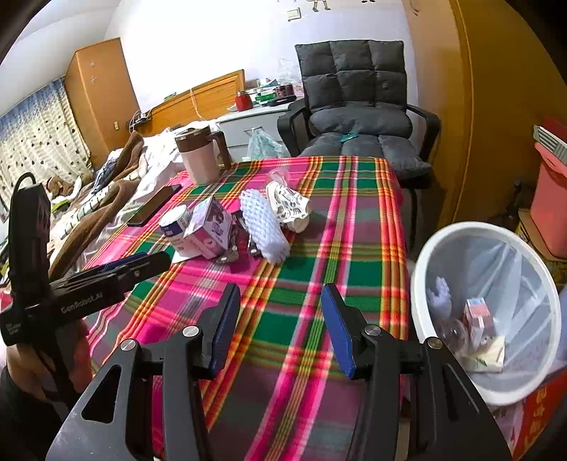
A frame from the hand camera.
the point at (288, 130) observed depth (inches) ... 25.8
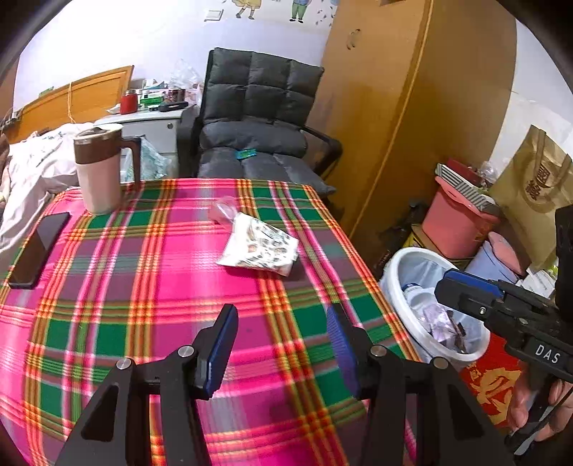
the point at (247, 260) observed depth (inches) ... 9.6
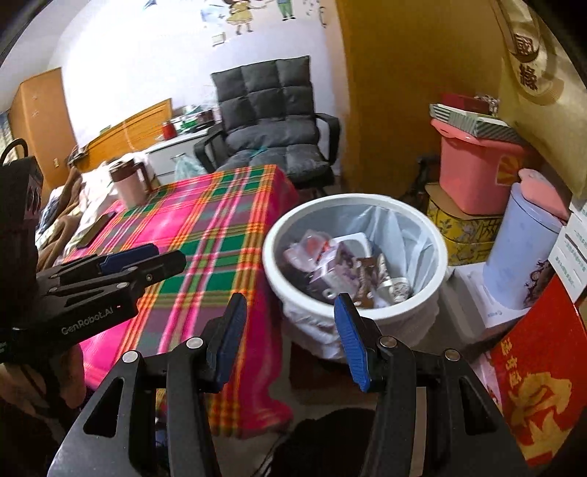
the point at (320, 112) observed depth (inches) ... 47.3
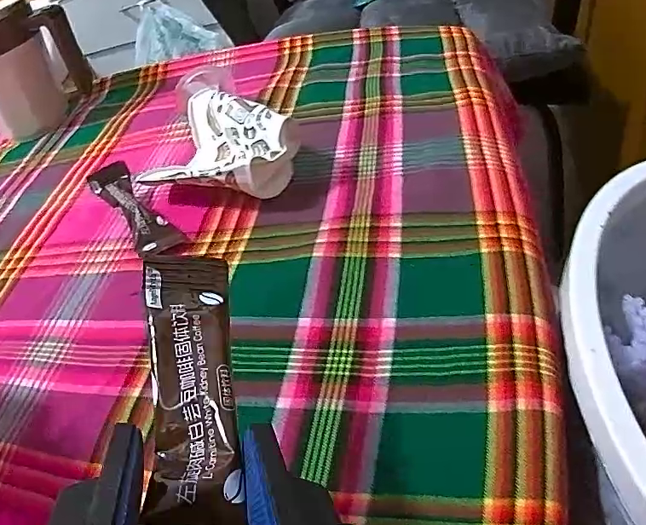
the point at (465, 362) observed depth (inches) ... 7.3
